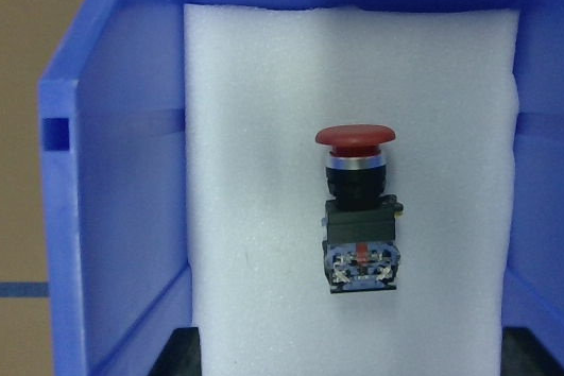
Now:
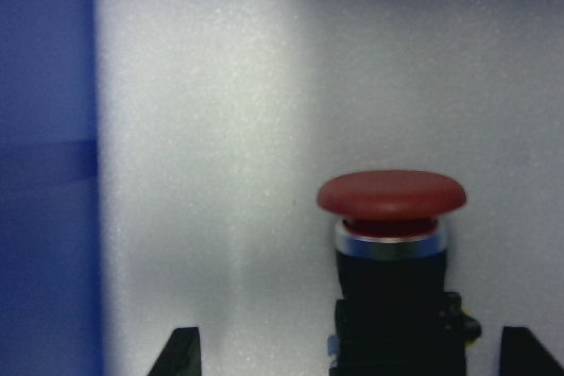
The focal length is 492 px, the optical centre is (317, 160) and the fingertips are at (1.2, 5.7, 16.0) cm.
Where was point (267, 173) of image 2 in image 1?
[285, 128]
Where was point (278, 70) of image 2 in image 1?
[292, 67]
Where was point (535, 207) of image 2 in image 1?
[440, 146]
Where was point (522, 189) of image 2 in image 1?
[432, 135]
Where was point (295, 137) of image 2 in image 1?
[301, 106]
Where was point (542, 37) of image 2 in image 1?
[442, 48]
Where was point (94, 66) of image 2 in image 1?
[184, 65]
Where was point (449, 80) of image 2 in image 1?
[391, 73]
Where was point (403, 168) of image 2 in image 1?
[363, 123]
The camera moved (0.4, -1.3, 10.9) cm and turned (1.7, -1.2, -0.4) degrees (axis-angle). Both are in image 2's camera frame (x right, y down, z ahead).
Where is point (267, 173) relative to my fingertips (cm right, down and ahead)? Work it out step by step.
In image 1: (285, 128)
Lens distortion: small
Without the rotation = (285, 128) rotated by (-1.7, 1.2, 0.4) degrees = (296, 142)
Shift in y = 142 − 173 = -31 px
Pixels from centre = 142 − 160 = -18 px
Depth = (focal length × move down − pixels from centre × move ahead) ÷ shift = (492 × (-1.3) − (-18) × 10.9) ÷ (-31) = (-639.6 − (-196.2)) ÷ (-31) = -443.4 ÷ (-31) = 14.3 cm
Right of the camera = (x − centre x) × depth ÷ focal length = (267 − 317) × 14.3 ÷ 492 = -1.5 cm
Down from the camera = (y − centre y) × depth ÷ focal length = (173 − 160) × 14.3 ÷ 492 = 0.4 cm
Offset = (right, down, depth) − fingertips = (-1.5, 0.4, 14.3) − (1.2, 5.7, 16.0) = (-2.7, -5.3, -1.7) cm
Between the fingers? no
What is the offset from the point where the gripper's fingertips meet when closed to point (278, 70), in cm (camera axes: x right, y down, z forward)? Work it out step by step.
In image 1: (292, 67)
Lens distortion: small
Without the rotation = (292, 67) rotated by (-1.7, 1.2, 0.4) degrees = (303, 82)
Shift in x = 303 − 278 = 25 px
Pixels from centre = 303 − 317 = -14 px
Depth = (focal length × move right − pixels from centre × move ahead) ÷ shift = (492 × 0.4 − (-14) × 10.9) ÷ 25 = (196.8 − (-152.6)) ÷ 25 = 349.4 ÷ 25 = 14.0 cm
Right of the camera = (x − centre x) × depth ÷ focal length = (278 − 317) × 14.0 ÷ 492 = -1.1 cm
Down from the camera = (y − centre y) × depth ÷ focal length = (70 − 160) × 14.0 ÷ 492 = -2.6 cm
Offset = (right, down, depth) − fingertips = (-1.1, -2.6, 14.0) − (1.2, 5.7, 16.0) = (-2.3, -8.3, -2.0) cm
Between the fingers? no
